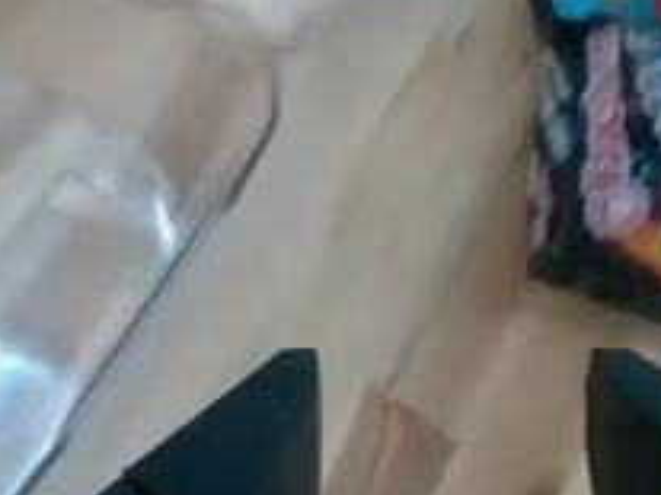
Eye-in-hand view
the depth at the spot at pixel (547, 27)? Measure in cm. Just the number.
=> 41.2
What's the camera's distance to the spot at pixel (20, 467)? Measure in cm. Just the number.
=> 34.1
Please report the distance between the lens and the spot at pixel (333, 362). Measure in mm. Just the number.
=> 378
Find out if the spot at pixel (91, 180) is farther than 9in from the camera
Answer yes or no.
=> yes
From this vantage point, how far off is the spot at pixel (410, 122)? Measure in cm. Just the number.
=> 41.8
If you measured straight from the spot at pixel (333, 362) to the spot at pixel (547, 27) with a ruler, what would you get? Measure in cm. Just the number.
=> 16.0
